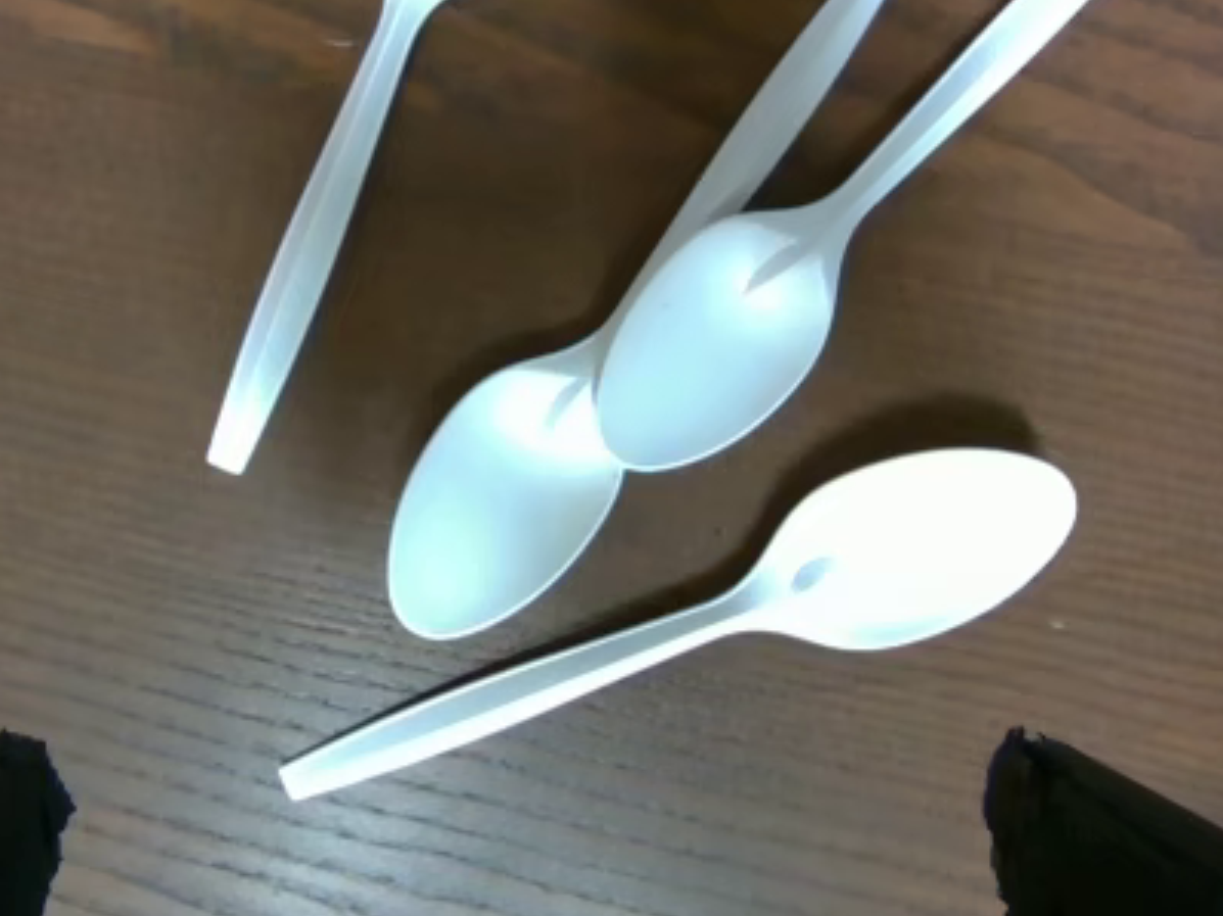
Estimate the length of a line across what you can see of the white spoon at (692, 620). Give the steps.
True size ≈ 15.9 cm
Opposite edges: (322, 744), (1075, 493)
Size in the image = √((1075 - 322)² + (744 - 493)²) = 794 px
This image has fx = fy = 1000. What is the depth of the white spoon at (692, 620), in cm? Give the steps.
Distance = focal length × true size / size in the image = 1000 × 15.9 / 794 = 20.0 cm
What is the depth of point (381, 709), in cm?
20.7
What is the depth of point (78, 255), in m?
0.205
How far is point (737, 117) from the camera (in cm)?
20.7
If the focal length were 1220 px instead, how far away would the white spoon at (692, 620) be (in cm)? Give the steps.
Distance = focal length × true size / size in the image = 1220 × 15.9 / 794 = 24.4 cm
